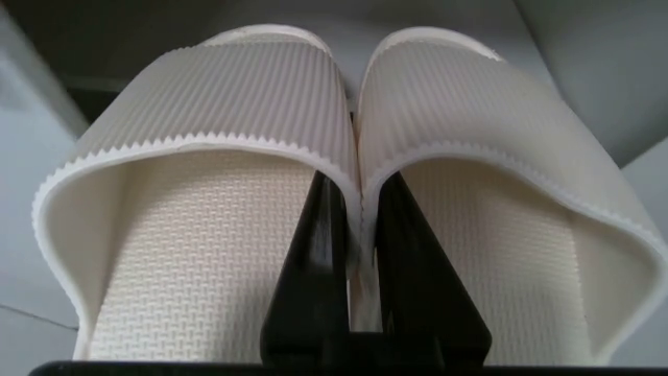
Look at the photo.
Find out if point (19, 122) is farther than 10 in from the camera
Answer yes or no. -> no
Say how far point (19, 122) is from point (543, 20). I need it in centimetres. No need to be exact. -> ~35 cm
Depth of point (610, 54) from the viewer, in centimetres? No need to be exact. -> ~20 cm
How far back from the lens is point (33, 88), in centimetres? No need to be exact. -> ~14 cm
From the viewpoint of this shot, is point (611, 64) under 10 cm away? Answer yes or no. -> no
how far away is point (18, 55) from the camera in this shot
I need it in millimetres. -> ~136 mm
